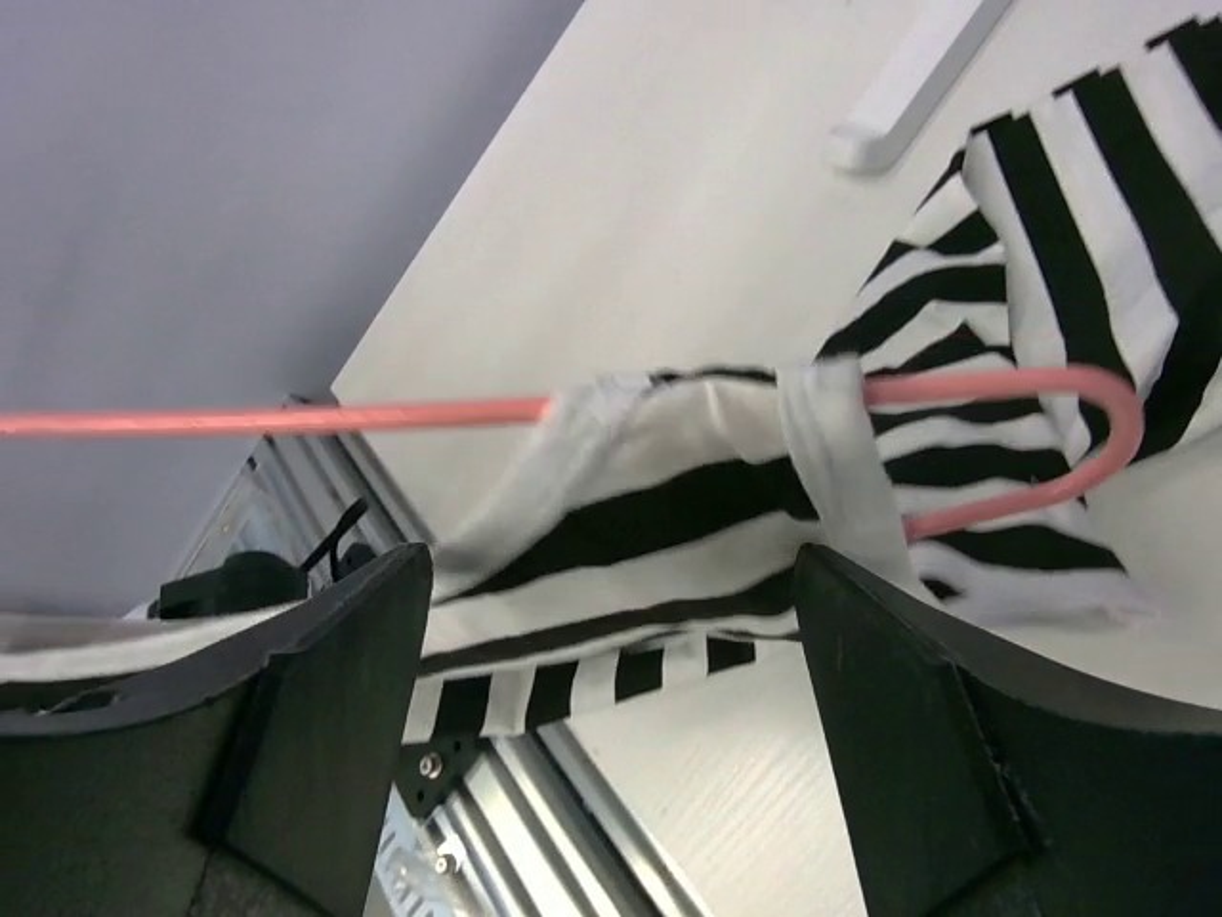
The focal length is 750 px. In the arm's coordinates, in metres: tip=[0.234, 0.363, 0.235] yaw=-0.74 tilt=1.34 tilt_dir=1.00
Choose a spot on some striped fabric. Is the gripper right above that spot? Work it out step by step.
Striped fabric: pixel (631, 505)
Spot straight below the gripper: (920, 683)
Gap right in the picture ≈ 0.010 m, ignoring height (the point only appears left of the landing spot because of the viewpoint)
Gap up in the picture ≈ 0.008 m
Picture right, in the arm's axes = (cos(yaw), sin(yaw)) = (cos(-0.74), sin(-0.74)) = (0.738, -0.674)
Picture up, in the arm's axes = (-sin(yaw), cos(yaw)) = (0.674, 0.738)
Move = gap right · picture right + gap up · picture up = 0.010 · (0.738, -0.674) + 0.008 · (0.674, 0.738) = (0.013, -0.001) m
Target = tip + move = (0.234, 0.363) + (0.013, -0.001) = (0.247, 0.362) m
Distance to move = √(0.013² + (-0.001)²) = 0.013 m
Lined up (within 0.02 m)? 0.013 < 0.02, so yes
